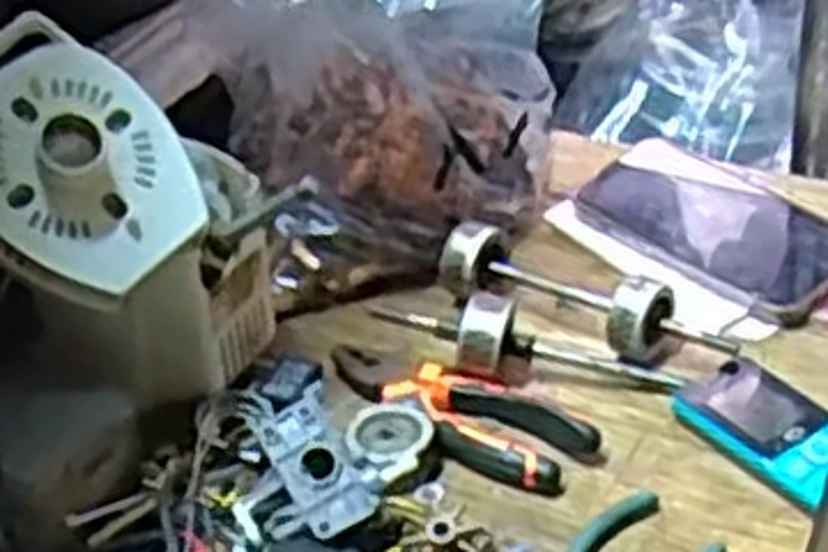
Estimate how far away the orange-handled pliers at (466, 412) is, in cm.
74.6
